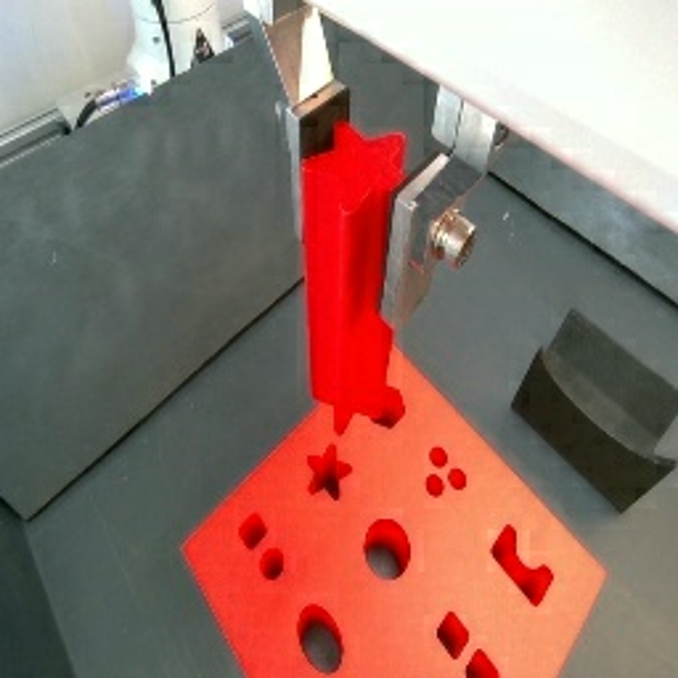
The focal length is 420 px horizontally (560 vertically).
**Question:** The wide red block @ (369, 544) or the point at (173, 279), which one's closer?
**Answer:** the wide red block @ (369, 544)

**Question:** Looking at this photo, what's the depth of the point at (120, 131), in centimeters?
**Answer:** about 37.5 cm

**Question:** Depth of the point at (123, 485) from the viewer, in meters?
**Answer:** about 0.393 m

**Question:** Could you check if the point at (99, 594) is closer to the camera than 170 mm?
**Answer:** no

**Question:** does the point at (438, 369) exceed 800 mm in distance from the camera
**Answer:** no

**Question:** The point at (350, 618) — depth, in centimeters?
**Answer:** about 29.5 cm

